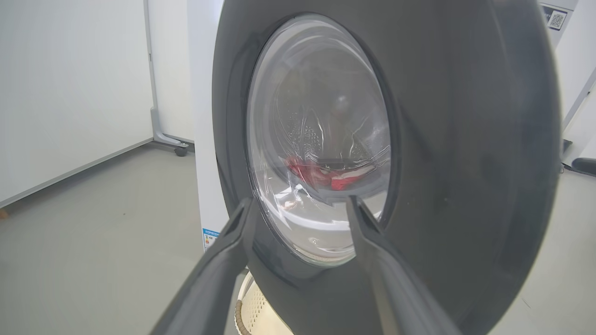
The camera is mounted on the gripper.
Camera-to-point at (125,132) range? Round it. Reply in plain English. -> The distance from the camera to the point at (125,132) is 103 centimetres.
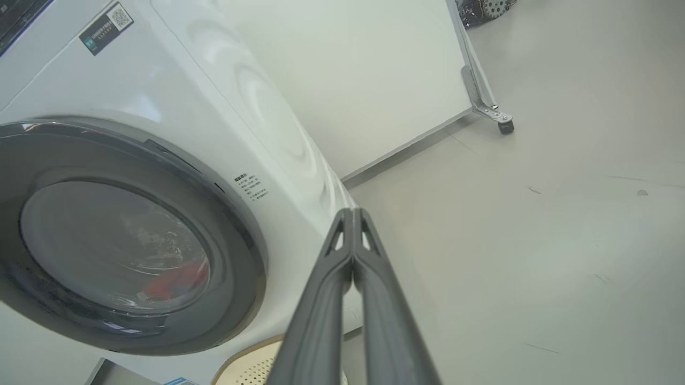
Camera-to-point at (554,246) range? Round it. Reply in plain English. -> The distance from the camera to the point at (554,246) is 52 centimetres.
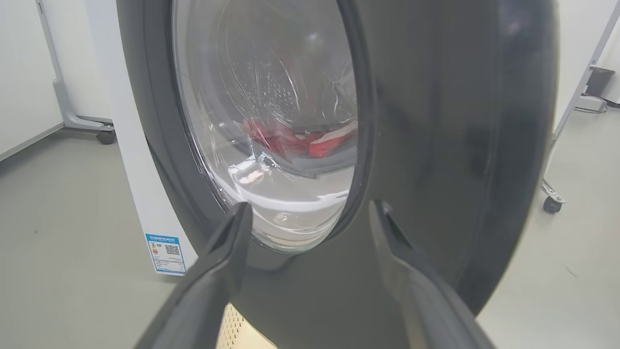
Camera-to-point at (610,149) range? Round it. Reply in plain English. -> The distance from the camera to the point at (610,149) is 163 centimetres.
